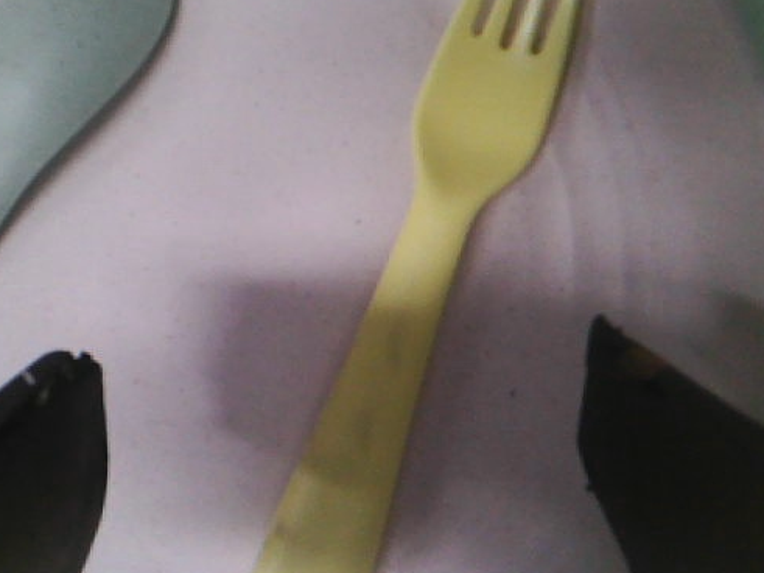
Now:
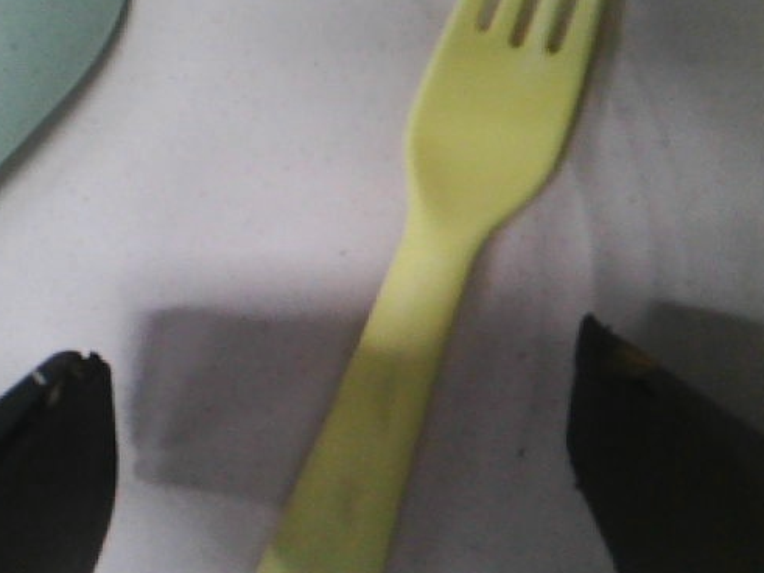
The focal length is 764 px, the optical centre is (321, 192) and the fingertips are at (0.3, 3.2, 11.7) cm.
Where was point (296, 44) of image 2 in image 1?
[318, 47]
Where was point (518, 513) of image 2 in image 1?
[510, 445]
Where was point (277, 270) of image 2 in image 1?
[302, 236]
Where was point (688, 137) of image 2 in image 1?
[648, 125]
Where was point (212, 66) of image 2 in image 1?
[246, 65]
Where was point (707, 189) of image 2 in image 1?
[665, 167]
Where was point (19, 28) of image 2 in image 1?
[85, 30]
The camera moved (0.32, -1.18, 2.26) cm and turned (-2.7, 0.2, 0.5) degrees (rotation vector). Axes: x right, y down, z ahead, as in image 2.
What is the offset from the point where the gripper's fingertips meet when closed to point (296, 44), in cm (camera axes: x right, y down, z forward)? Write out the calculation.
Match in image 1: (318, 47)
Lens distortion: small
Without the rotation = (318, 47) rotated by (2.7, -0.2, -0.5) degrees = (314, 9)
Disparity in y = 9 - 44 = -35 px
Pixels from centre = 9 - 192 = -183 px
Depth = (focal length · move down - pixels from centre · move ahead) / disparity = (764 · (-1.18) - (-183) · 2.26) / (-35) = (-901.52 - (-413.58)) / (-35) = -487.94 / (-35) = 13.9 cm
Right of the camera = (x - centre x) · depth / focal length = (296 - 321) · 13.9 / 764 = -0.5 cm
Down from the camera = (y - centre y) · depth / focal length = (44 - 192) · 13.9 / 764 = -2.7 cm
From the fingertips = (right, down, depth) - fingertips = (-0.5, -2.7, 13.9) - (0.3, 3.2, 11.7) = (-0.8, -5.9, 2.2) cm
Would closing now pinch that exact spot? no
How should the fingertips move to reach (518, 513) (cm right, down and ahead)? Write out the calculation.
Match in image 1: (510, 445)
Lens distortion: small
Without the rotation = (510, 445) rotated by (2.7, -0.2, -0.5) degrees = (507, 404)
Disparity in y = 404 - 513 = -109 px
Pixels from centre = 404 - 192 = 212 px
Depth = (focal length · move down - pixels from centre · move ahead) / disparity = (764 · (-1.18) - 212 · 2.26) / (-109) = (-901.52 - 479.12) / (-109) = -1380.64 / (-109) = 12.7 cm
Right of the camera = (x - centre x) · depth / focal length = (518 - 321) · 12.7 / 764 = 3.3 cm
Down from the camera = (y - centre y) · depth / focal length = (513 - 192) · 12.7 / 764 = 5.3 cm
From the fingertips = (right, down, depth) - fingertips = (3.3, 5.3, 12.7) - (0.3, 3.2, 11.7) = (3.0, 2.1, 1.0) cm
Would closing now pinch that exact spot? no
